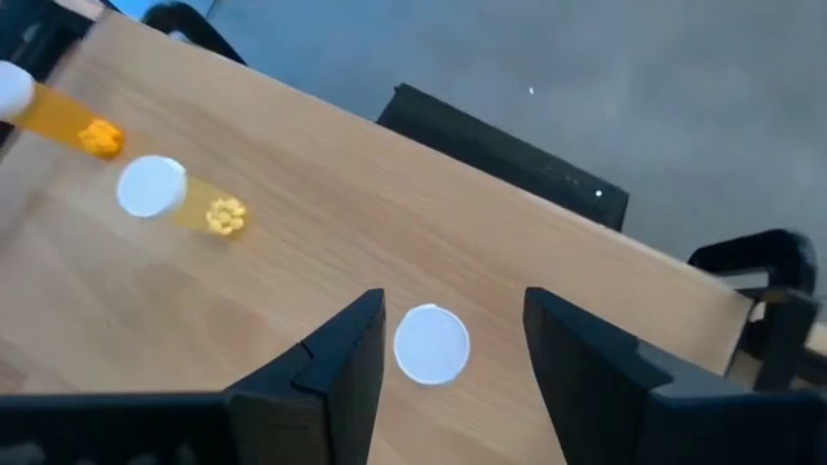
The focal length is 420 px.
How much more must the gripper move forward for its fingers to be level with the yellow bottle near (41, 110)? 10.9 centimeters.
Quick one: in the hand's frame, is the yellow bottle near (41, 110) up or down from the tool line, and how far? Up by 4.1 centimeters.
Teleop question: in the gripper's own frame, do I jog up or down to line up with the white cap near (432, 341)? Down.
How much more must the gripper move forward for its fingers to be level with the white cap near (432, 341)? 2.5 centimeters.
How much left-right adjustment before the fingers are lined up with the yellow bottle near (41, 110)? Left by 19.3 centimeters.
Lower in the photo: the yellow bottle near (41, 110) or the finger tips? The finger tips.
